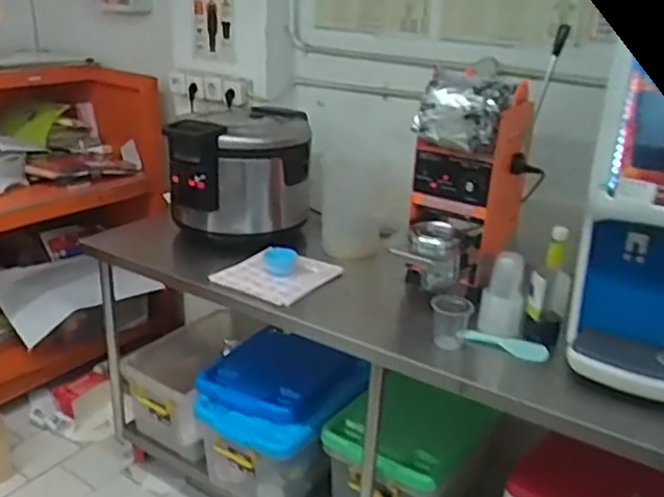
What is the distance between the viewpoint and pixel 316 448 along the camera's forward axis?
5.836 ft

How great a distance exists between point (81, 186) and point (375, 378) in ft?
5.152

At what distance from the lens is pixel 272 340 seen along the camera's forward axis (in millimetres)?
2058

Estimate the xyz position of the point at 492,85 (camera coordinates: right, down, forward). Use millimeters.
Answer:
(360, -365, 1422)

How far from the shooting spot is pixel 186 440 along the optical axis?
197.5 centimetres

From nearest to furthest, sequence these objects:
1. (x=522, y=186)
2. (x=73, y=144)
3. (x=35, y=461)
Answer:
(x=522, y=186)
(x=35, y=461)
(x=73, y=144)

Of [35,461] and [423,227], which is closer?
[423,227]

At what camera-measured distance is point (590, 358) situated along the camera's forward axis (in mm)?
1254

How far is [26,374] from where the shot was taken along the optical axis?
2.349 metres

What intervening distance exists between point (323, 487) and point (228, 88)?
4.343ft

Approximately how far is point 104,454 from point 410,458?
124.9 centimetres

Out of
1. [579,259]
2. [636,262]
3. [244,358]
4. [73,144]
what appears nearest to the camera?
[636,262]

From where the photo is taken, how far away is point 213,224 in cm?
197.3

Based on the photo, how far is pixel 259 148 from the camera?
1.765 meters

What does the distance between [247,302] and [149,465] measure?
36.53 inches

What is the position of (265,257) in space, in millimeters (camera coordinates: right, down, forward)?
(-184, 25, 1773)

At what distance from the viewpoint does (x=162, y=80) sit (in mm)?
2400

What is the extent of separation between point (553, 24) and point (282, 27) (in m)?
0.940

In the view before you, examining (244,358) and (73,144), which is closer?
(244,358)

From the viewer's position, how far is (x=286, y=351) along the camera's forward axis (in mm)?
1956

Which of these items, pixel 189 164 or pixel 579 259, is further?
pixel 189 164

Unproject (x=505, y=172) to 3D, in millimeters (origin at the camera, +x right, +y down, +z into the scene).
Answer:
(413, -182, 1513)

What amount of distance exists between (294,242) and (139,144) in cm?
100.2
